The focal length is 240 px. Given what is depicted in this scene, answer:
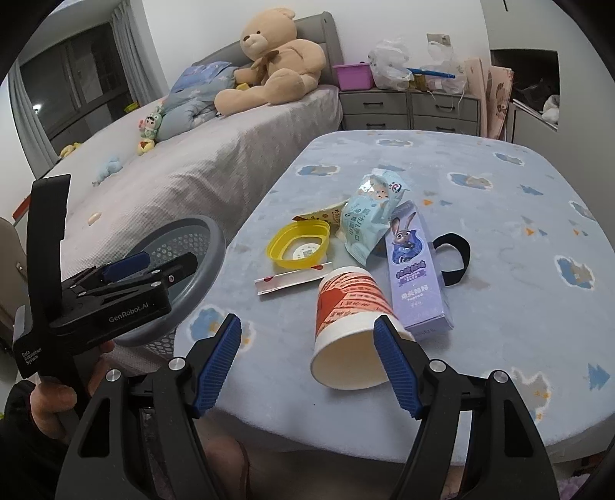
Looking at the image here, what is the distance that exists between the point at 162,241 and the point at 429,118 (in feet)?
5.060

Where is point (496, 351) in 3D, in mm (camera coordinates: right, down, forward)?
(169, 84, 148)

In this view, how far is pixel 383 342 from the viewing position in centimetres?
10.1

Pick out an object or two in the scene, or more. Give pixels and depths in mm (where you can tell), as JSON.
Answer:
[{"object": "black band", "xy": [453, 261]}, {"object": "purple box", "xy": [415, 269], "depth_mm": 187}, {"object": "yellow lid", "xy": [300, 244], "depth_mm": 294}, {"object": "wrapper strip", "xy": [292, 279], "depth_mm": 249}, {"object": "snack packet", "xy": [369, 219], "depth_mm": 237}, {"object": "tipped red-and-white paper cup", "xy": [346, 307], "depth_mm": 149}]

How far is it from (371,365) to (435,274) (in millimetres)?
86

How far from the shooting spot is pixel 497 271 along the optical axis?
0.662 feet

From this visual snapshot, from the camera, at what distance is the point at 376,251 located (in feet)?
0.869

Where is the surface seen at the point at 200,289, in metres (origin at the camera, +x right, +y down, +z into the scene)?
(-0.133, 0.039, 0.270)

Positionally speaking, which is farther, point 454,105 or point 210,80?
point 210,80

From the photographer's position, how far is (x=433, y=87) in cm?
102.4

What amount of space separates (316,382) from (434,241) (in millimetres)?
192

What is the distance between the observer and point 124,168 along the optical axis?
1.136 m

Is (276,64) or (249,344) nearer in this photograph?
(249,344)

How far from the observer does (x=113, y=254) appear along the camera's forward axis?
37.0 centimetres

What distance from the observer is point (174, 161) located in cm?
58.7

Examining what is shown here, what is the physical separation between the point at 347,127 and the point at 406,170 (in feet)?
4.187

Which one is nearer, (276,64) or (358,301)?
(358,301)

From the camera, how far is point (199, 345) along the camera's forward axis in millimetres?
86
